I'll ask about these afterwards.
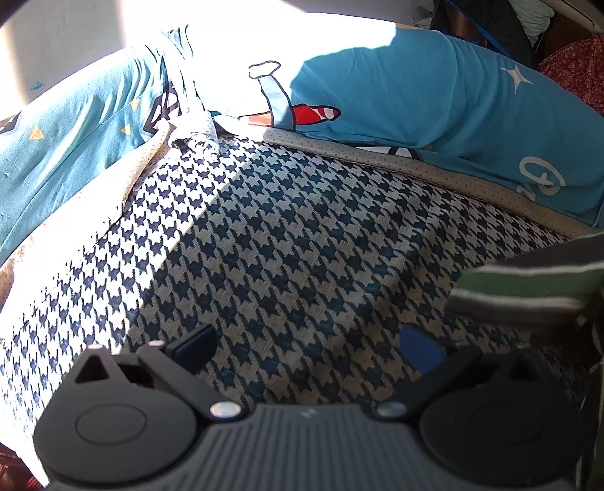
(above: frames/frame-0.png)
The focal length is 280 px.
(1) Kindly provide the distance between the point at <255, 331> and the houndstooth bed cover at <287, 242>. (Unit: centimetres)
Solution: 8.7
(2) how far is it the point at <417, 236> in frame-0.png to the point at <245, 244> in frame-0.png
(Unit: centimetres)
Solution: 16.1
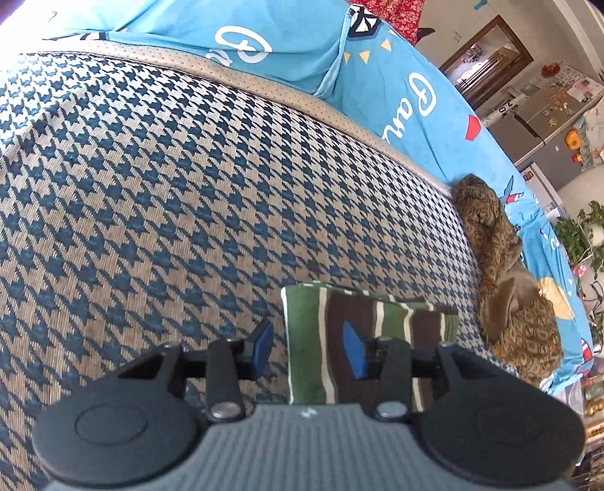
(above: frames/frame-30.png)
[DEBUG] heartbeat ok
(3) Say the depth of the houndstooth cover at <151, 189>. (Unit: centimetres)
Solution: 18.6
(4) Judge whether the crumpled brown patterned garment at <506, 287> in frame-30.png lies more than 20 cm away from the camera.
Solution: Yes
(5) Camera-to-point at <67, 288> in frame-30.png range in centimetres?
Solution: 12.4
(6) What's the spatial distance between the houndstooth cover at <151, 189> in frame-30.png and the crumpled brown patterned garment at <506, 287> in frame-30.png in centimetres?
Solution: 59.3
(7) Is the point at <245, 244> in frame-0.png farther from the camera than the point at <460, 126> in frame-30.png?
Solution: No
